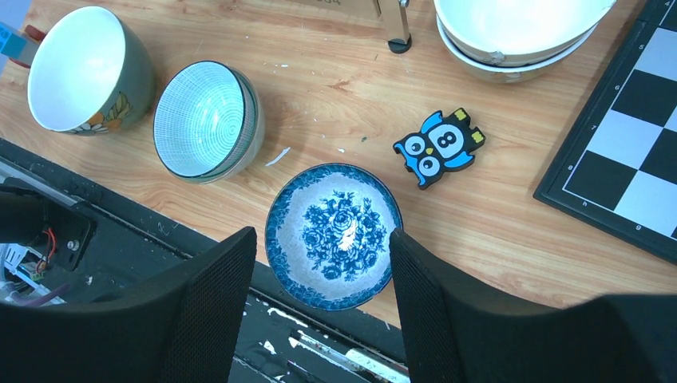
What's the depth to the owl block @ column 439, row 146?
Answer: Somewhere near 30.0cm.
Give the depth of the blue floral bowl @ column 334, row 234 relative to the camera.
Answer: That's 32.6cm.
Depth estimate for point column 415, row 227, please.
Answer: That's 31.3cm.
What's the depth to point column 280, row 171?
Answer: It's about 36.8cm away.
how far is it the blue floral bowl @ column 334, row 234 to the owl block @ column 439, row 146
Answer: Looks like 12.5cm.
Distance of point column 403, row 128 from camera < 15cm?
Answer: No
